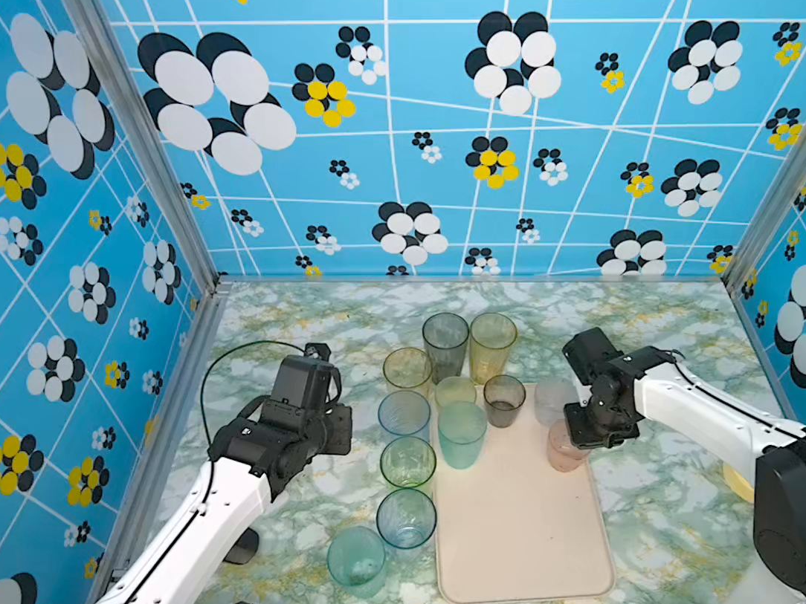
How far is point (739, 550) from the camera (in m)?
0.856
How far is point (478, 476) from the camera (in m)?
0.939
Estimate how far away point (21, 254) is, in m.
0.722
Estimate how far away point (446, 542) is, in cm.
85.7
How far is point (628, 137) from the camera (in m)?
1.007
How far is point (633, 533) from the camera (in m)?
0.874
